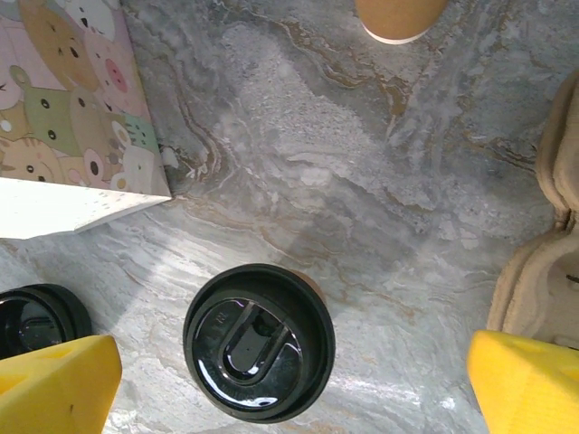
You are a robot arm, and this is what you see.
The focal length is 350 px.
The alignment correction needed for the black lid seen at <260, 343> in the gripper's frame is 1.7 centimetres left and 6.5 centimetres down.
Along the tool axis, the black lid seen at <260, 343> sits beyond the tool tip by 6.8 centimetres.
